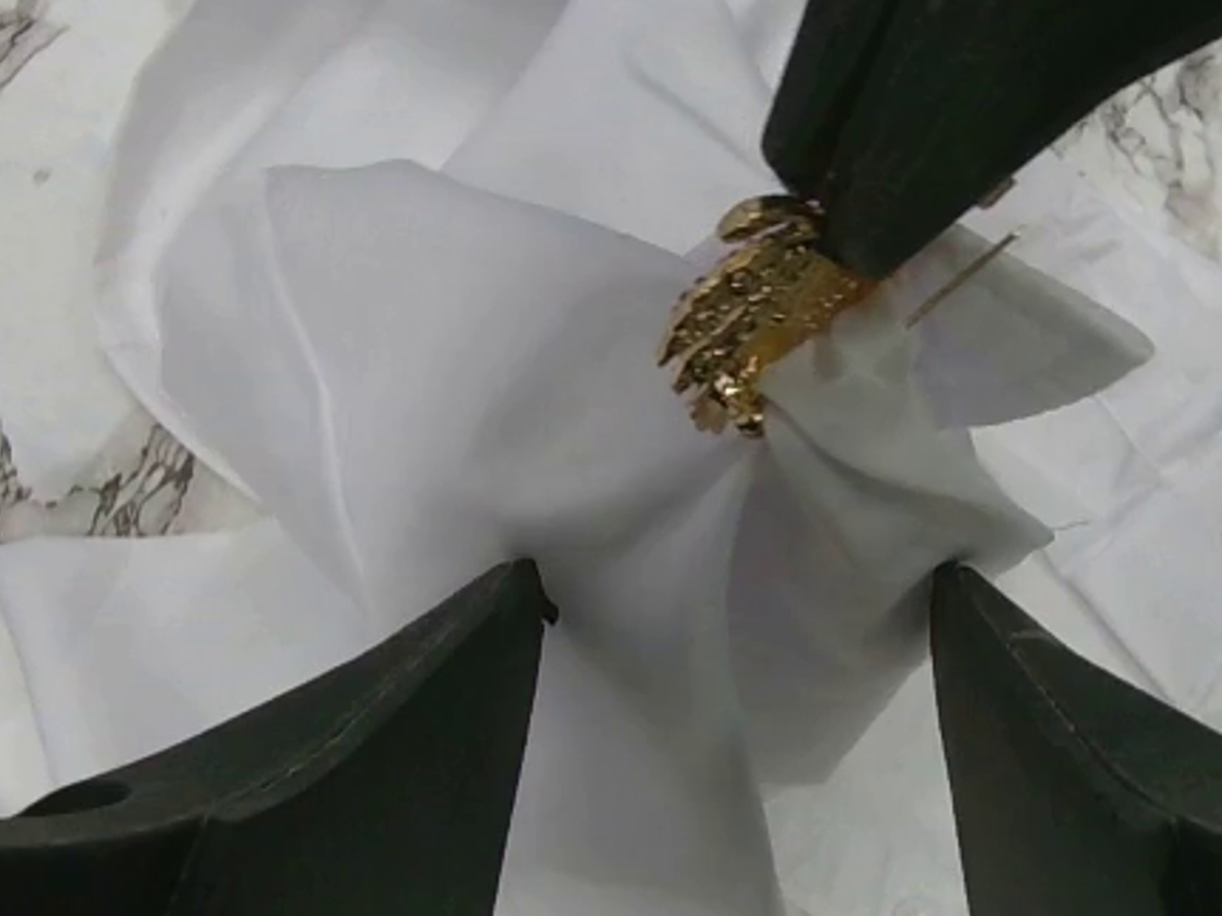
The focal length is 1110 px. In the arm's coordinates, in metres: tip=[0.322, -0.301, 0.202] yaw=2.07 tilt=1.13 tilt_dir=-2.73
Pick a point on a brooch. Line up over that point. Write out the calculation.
Brooch: pixel (755, 313)
Going straight down, the gripper lands at: (731, 593)
Gap right in the picture ≈ -0.004 m
Gap up in the picture ≈ 0.019 m
Picture right, in the arm's axes = (cos(yaw), sin(yaw)) = (cos(2.07), sin(2.07)) = (-0.479, 0.878)
Picture up, in the arm's axes = (-sin(yaw), cos(yaw)) = (-0.878, -0.479)
Move = gap right × picture right + gap up × picture up = -0.004 × (-0.479, 0.878) + 0.019 × (-0.878, -0.479) = (-0.015, -0.013) m
Goal = tip + move = (0.322, -0.301) + (-0.015, -0.013) = (0.307, -0.314) m
Length of the move = √((-0.015)² + (-0.013)²) = 0.01985 m
Lined up to begin with (within 0.02 m)? 0.01985 < 0.02, so yes
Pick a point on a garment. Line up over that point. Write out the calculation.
Garment: pixel (432, 327)
Going straight down, the gripper lands at: (731, 593)
Gap right in the picture ≈ -0.041 m
Gap up in the picture ≈ 0.035 m
Picture right, in the arm's axes = (cos(yaw), sin(yaw)) = (cos(2.07), sin(2.07)) = (-0.479, 0.878)
Picture up, in the arm's axes = (-sin(yaw), cos(yaw)) = (-0.878, -0.479)
Move = gap right × picture right + gap up × picture up = -0.041 × (-0.479, 0.878) + 0.035 × (-0.878, -0.479) = (-0.011, -0.053) m
Goal = tip + move = (0.322, -0.301) + (-0.011, -0.053) = (0.311, -0.354) m
Length of the move = √((-0.011)² + (-0.053)²) = 0.054 m
Lined up to begin with (within 0.02 m)? 0.054 ≥ 0.02, so no
